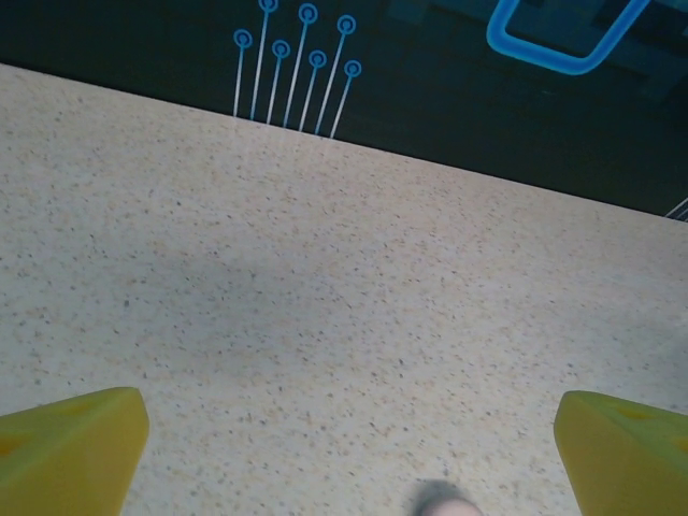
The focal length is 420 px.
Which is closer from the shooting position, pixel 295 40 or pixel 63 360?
pixel 63 360

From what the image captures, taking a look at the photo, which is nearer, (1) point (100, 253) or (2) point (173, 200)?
(1) point (100, 253)

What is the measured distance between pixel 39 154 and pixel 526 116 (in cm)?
48.8

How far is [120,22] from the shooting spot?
15.16 inches

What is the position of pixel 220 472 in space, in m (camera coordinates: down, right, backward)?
(0.131, -0.075, -0.254)

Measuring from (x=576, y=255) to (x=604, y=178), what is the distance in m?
0.136

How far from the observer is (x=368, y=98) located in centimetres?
44.9

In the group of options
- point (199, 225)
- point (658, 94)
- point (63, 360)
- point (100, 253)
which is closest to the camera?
point (63, 360)

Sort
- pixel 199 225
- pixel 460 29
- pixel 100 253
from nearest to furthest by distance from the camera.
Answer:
pixel 100 253 → pixel 199 225 → pixel 460 29

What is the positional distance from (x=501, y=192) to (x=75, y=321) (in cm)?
46.2

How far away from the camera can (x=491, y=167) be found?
1.724 ft

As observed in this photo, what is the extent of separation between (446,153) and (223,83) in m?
0.266

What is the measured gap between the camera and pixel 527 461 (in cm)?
31.4

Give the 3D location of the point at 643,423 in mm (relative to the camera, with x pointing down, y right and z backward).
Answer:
(30, 54, -74)

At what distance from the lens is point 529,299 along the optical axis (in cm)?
42.0

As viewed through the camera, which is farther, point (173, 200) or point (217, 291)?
point (173, 200)

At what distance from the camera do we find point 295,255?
36.9 centimetres

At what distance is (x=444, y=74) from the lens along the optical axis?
0.432 metres

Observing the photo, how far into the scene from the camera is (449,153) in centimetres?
50.7

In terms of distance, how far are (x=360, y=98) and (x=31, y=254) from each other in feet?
1.091

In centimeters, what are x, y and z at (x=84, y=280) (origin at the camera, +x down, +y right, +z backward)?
(1.6, -18.9, -30.2)

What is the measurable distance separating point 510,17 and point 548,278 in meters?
0.262

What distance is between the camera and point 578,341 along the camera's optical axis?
403 millimetres
